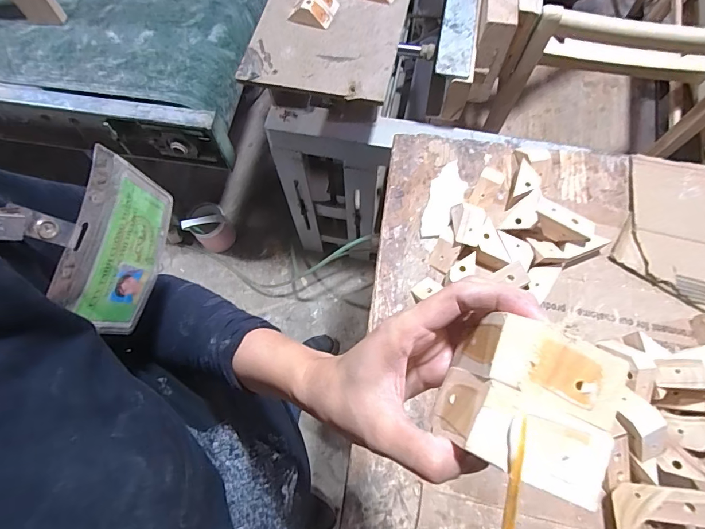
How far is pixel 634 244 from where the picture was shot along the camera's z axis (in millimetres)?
630

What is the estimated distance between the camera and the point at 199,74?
0.899 m

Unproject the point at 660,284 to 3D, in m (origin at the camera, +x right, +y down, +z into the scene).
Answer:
(0.451, 0.028, 0.610)

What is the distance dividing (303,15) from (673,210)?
28.15 inches

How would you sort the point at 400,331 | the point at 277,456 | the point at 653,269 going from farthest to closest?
the point at 653,269 > the point at 277,456 > the point at 400,331

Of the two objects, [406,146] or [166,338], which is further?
[406,146]

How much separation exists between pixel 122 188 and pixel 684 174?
0.818 m

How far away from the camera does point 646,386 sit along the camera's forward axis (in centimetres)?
53.5

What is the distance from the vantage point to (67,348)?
0.195m

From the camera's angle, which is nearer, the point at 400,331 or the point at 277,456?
the point at 400,331

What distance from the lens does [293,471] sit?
431mm

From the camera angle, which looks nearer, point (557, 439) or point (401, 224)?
point (557, 439)

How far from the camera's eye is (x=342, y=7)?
29.88 inches

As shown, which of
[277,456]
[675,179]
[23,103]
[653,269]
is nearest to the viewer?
[277,456]

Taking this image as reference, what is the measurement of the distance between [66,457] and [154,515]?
54 millimetres

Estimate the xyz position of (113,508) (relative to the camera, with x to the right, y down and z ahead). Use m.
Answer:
(-0.109, 0.111, 0.186)

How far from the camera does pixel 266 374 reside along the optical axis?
29.1 centimetres

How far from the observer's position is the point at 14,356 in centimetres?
17.3

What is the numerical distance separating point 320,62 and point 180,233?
2.955ft

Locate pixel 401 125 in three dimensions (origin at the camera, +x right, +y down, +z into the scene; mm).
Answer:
(100, -292, 833)

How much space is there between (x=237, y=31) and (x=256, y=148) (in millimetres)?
656

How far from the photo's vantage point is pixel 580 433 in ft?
0.644

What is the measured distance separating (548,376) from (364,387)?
9.7cm
